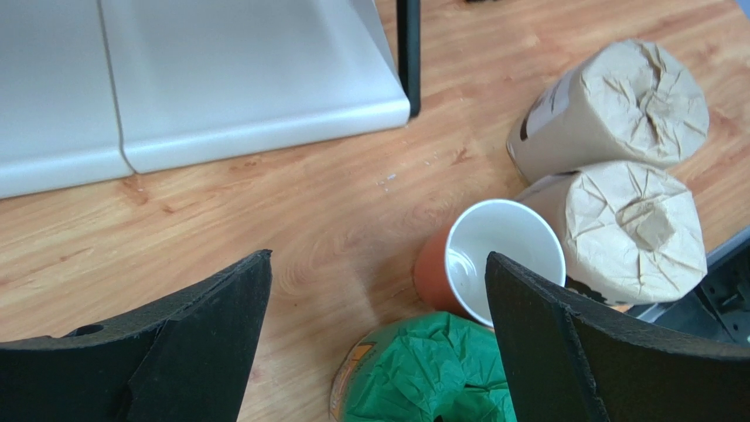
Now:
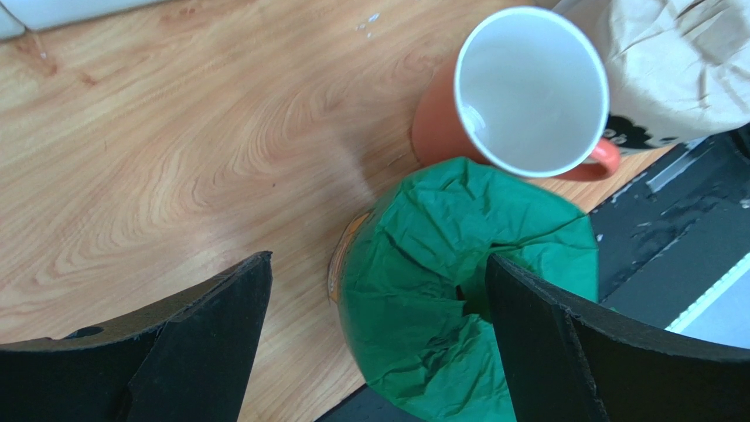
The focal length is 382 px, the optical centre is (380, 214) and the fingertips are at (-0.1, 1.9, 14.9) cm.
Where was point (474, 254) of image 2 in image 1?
[451, 392]
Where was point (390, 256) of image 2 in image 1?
[384, 389]
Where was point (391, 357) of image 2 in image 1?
out of view
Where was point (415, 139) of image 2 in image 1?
[415, 277]
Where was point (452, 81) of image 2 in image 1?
[444, 244]
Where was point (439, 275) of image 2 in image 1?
[421, 409]
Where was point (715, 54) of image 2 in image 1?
[649, 242]
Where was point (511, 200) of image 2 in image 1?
[483, 350]
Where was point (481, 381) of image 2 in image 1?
out of view
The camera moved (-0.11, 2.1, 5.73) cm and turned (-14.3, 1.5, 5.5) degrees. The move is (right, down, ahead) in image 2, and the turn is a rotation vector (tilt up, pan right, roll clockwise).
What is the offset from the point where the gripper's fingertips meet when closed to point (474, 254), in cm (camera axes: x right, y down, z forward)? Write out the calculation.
Same point in image 1: (451, 392)
Lens distortion: small
Without the rotation = (451, 392) rotated by (14.3, -1.5, -5.5) degrees = (447, 279)
Shift in x = 447 - 474 = -27 px
Pixels from centre = 447 - 380 = 67 px
Depth = (focal length · move right - pixels from centre · move ahead) / shift = (382 · (-0.11) - 67 · 5.73) / (-27) = (-42.02 - 383.91) / (-27) = -425.93 / (-27) = 15.8 cm
Right of the camera = (x - centre x) · depth / focal length = (474 - 380) · 15.8 / 382 = 3.9 cm
Down from the camera = (y - centre y) · depth / focal length = (254 - 214) · 15.8 / 382 = 1.7 cm
Offset = (right, down, depth) - fingertips = (3.9, 1.7, 15.8) - (-0.1, 1.9, 14.9) = (4.0, -0.2, 0.9) cm
If I closed now, would that point be between the fingertips? maybe
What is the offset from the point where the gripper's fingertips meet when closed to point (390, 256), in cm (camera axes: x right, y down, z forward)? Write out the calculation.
Same point in image 1: (384, 389)
Lens distortion: small
Without the rotation = (384, 389) rotated by (14.3, -1.5, -5.5) degrees = (385, 283)
Shift in y = 283 - 256 = 27 px
Pixels from centre = 283 - 214 = 69 px
Depth = (focal length · move down - pixels from centre · move ahead) / shift = (382 · 2.1 - 69 · 5.73) / 27 = (802.2 - 395.37) / 27 = 406.83 / 27 = 15.1 cm
Right of the camera = (x - centre x) · depth / focal length = (390 - 380) · 15.1 / 382 = 0.4 cm
Down from the camera = (y - centre y) · depth / focal length = (256 - 214) · 15.1 / 382 = 1.7 cm
Offset = (right, down, depth) - fingertips = (0.4, 1.7, 15.1) - (-0.1, 1.9, 14.9) = (0.5, -0.2, 0.2) cm
If I closed now, would that point be between the fingertips? yes
